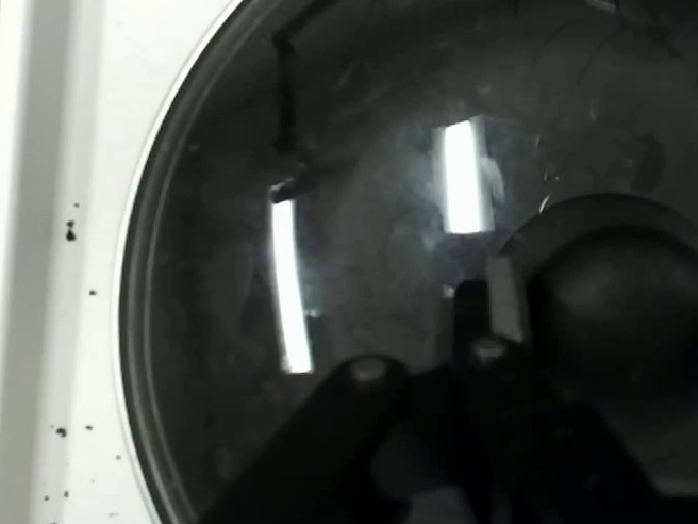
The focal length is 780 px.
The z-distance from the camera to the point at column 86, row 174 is 330 mm.
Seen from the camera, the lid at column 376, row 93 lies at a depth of 222 mm.
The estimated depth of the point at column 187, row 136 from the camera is 225 mm.
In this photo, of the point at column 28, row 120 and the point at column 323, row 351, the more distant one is the point at column 28, row 120.
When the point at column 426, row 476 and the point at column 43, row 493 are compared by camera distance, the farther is the point at column 43, row 493.
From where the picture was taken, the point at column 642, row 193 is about 204 mm away.
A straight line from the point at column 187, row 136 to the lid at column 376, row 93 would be 53 mm long.
